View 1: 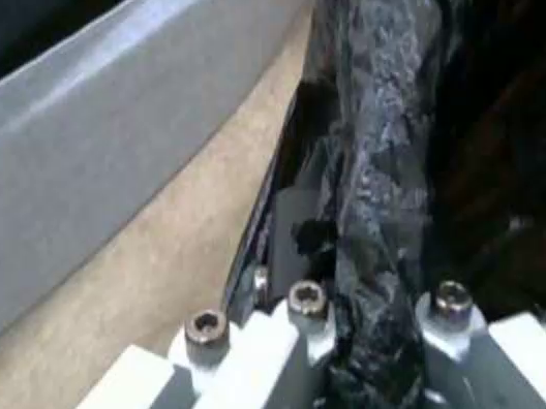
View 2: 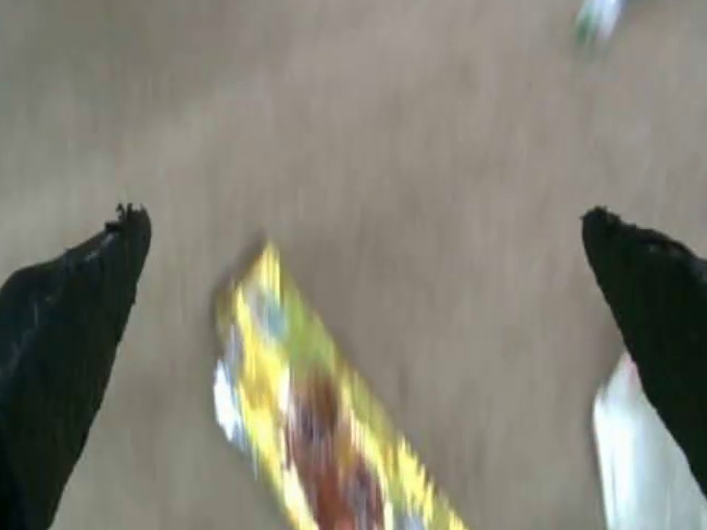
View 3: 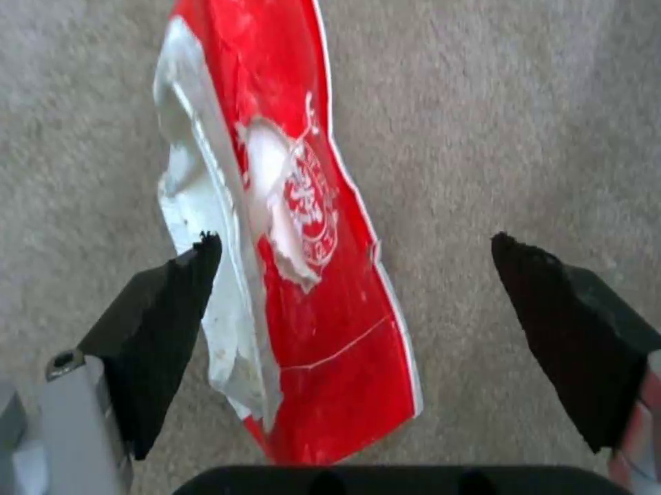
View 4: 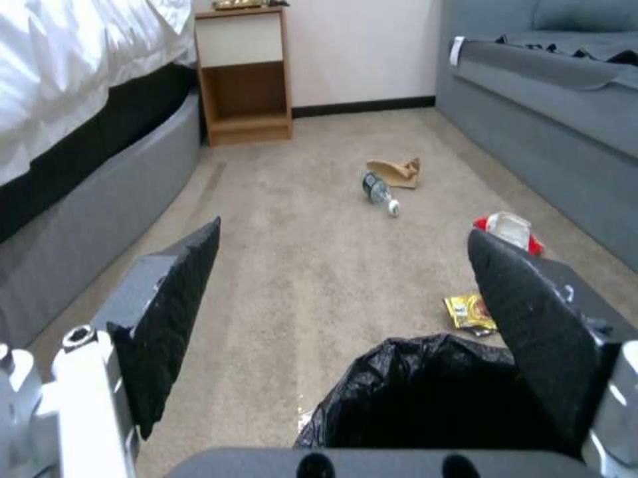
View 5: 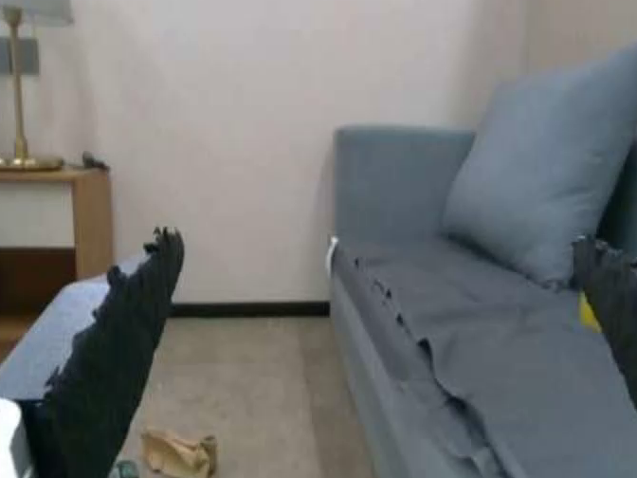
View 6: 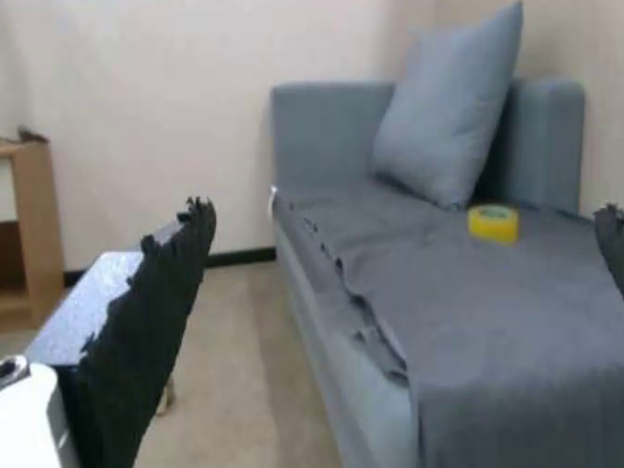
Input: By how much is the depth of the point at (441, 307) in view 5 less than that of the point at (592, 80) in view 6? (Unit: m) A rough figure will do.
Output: 0.26 m
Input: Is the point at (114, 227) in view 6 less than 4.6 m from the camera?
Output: yes
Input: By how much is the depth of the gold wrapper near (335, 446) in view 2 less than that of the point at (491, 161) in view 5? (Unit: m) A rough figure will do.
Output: 1.04 m
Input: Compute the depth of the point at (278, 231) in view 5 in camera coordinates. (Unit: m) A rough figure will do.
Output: 1.81 m
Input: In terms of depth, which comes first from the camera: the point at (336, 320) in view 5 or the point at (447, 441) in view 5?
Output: the point at (447, 441) in view 5
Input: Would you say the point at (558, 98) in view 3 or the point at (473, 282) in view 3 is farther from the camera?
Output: the point at (558, 98) in view 3
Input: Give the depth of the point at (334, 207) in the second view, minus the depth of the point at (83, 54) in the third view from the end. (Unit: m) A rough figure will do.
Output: -0.26 m
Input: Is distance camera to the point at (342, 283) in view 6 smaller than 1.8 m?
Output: yes
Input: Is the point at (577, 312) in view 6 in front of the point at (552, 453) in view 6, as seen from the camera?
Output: no
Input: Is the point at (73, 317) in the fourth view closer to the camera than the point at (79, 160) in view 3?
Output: no
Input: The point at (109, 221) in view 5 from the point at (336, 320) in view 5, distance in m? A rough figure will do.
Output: 0.89 m
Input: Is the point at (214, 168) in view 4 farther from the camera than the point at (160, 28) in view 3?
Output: yes
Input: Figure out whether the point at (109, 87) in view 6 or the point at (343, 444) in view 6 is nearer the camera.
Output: the point at (343, 444) in view 6
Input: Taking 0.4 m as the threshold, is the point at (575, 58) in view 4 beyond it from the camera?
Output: yes
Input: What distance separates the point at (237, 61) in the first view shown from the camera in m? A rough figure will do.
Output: 0.66 m
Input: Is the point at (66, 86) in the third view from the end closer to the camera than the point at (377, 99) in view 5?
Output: yes
